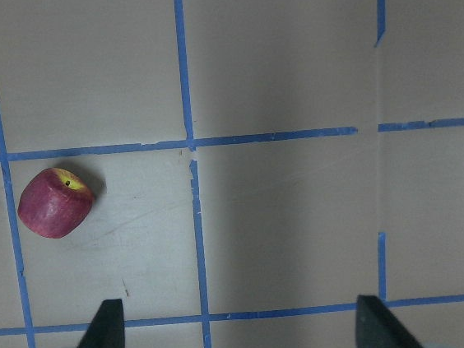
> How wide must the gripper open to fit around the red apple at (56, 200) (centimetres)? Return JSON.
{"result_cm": 7.9}
